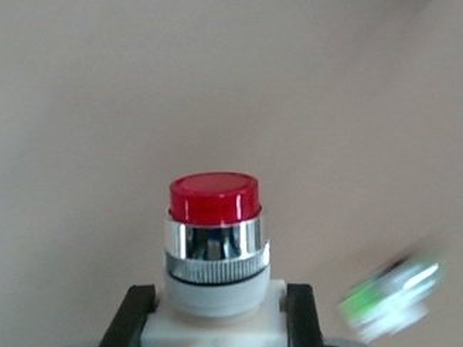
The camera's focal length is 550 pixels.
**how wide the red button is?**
2.4 cm.

